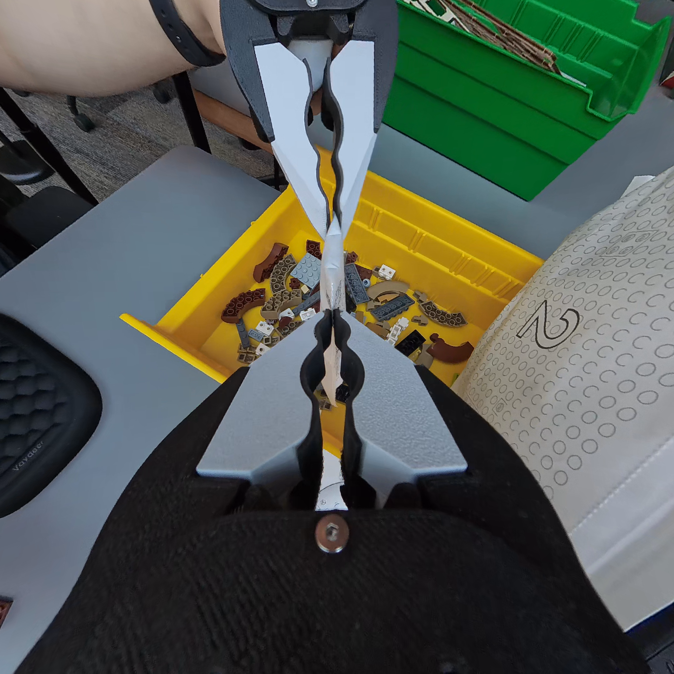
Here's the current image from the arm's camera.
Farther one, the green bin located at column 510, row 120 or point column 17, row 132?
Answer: point column 17, row 132
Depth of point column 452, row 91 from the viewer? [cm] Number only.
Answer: 27.2
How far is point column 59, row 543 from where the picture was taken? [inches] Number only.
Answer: 8.5
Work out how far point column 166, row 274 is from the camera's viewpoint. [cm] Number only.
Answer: 30.6
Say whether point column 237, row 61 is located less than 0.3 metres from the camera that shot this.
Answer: Yes.
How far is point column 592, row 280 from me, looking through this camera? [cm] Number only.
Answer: 15.7
